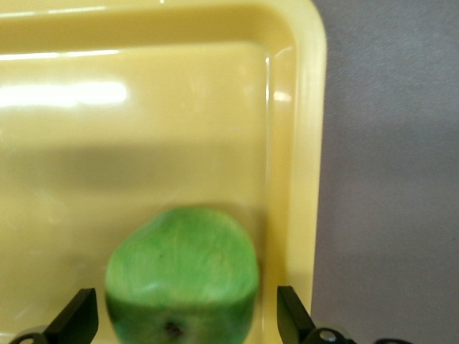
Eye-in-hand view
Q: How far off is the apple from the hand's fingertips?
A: Approx. 3.6cm.
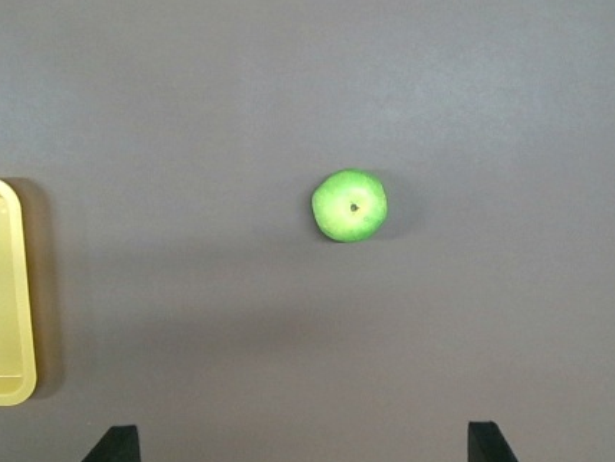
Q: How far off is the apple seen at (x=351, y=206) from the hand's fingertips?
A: Approx. 40.4cm.
